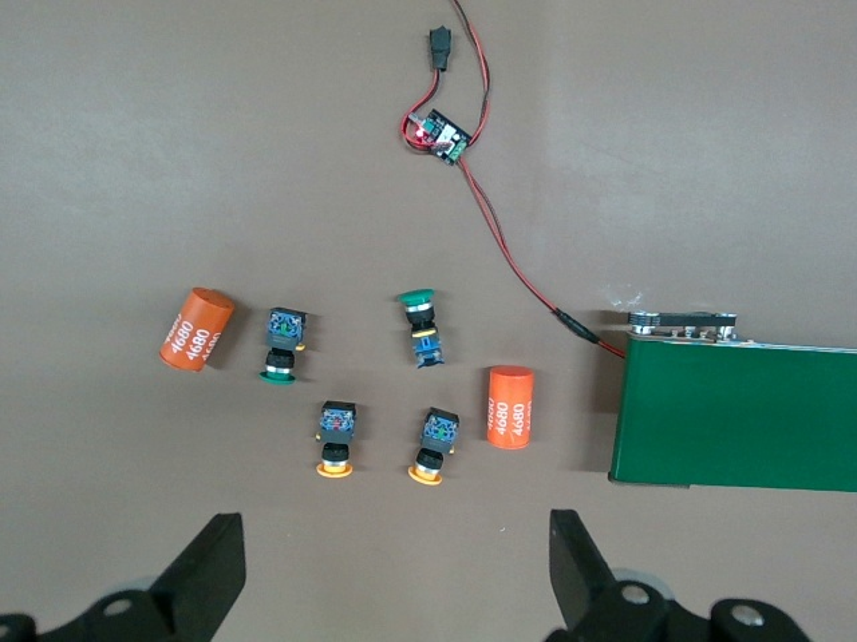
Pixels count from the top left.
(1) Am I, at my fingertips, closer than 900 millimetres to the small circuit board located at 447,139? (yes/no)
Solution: yes
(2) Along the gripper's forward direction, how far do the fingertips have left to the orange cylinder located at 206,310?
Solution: About 36.1 centimetres.
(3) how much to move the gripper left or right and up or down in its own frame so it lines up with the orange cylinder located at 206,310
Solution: Go 21.7 centimetres to the left and 4.7 centimetres up.
